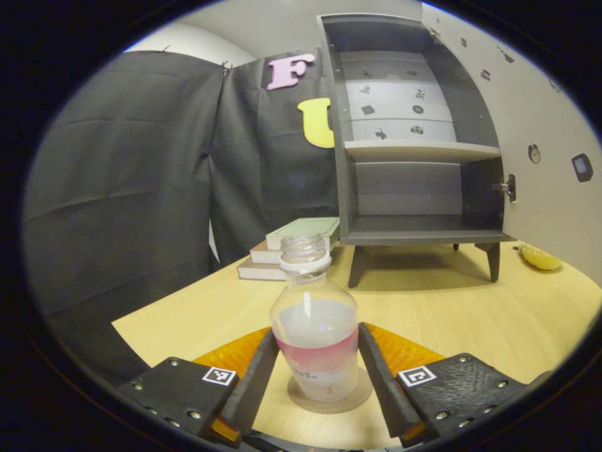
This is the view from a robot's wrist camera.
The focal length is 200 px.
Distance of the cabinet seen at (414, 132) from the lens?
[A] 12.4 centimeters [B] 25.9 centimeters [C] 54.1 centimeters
C

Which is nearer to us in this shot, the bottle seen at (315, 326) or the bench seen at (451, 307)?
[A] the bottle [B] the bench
A

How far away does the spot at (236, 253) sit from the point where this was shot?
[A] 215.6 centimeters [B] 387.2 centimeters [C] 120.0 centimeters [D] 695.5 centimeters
C

